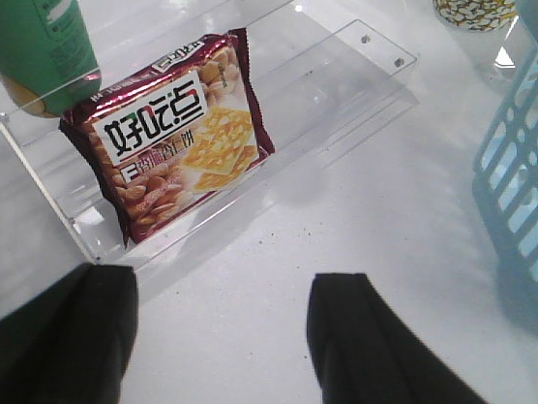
Prompt: Moving at the same steady speed straight from the camera, which could the gripper reach last, the popcorn cup near (x=474, y=5) or the maroon-edged cracker packet near (x=168, y=136)?
Response: The popcorn cup

Prompt: Which wording, farther from or closer to, turns 'the green bottle near (x=27, y=23) is ___ the lens than the popcorn cup near (x=474, y=5)' into a correct statement?
Response: Closer to

Prompt: After a left-right flip of the image, is the green bottle near (x=27, y=23) to the right or left of the popcorn cup near (x=474, y=5)?
Response: Right

Prompt: Would pushing the green bottle near (x=27, y=23) toward the maroon-edged cracker packet near (x=168, y=136) send it rightward in this image?
Response: Yes

Prompt: Plotting raw top-origin pixel (x, y) centers on a standard y-up chart, which point sits nearer the chart's bottom, the maroon-edged cracker packet near (x=168, y=136) or the popcorn cup near (x=474, y=5)?
Response: The popcorn cup

Prompt: Putting the popcorn cup near (x=474, y=5) into the spot the maroon-edged cracker packet near (x=168, y=136) currently occupies means moving it which way in the image, right or left?
Response: Left

